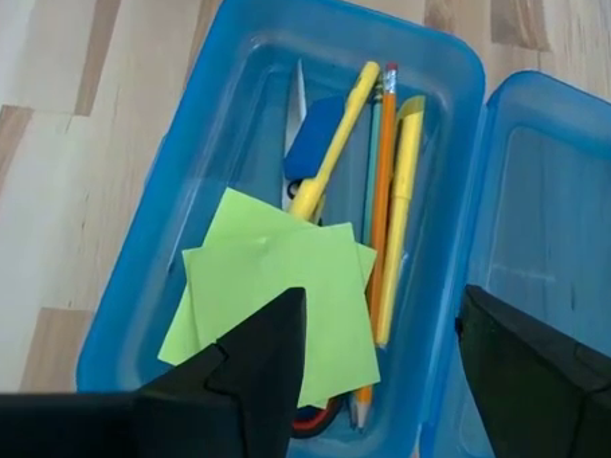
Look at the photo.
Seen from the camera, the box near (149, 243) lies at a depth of 8 in.
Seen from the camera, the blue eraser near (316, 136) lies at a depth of 9 in.
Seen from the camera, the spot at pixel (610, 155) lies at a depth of 10 in.
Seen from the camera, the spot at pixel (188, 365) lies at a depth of 3 in.
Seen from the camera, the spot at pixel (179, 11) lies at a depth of 10 in.
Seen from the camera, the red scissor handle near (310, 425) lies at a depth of 8 in.
